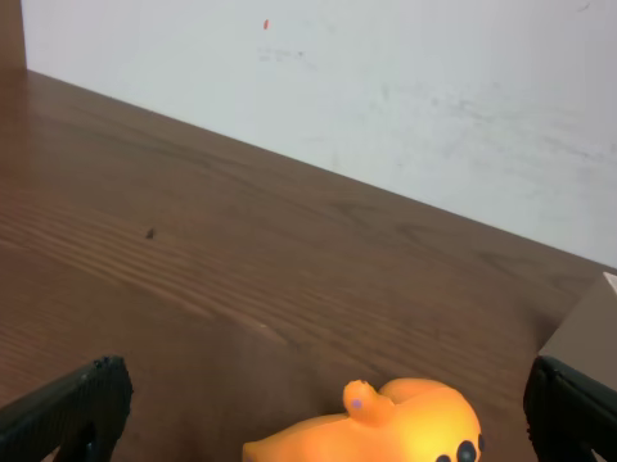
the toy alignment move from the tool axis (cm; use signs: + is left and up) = [-4.6, -10.8]
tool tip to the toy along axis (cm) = 7.5
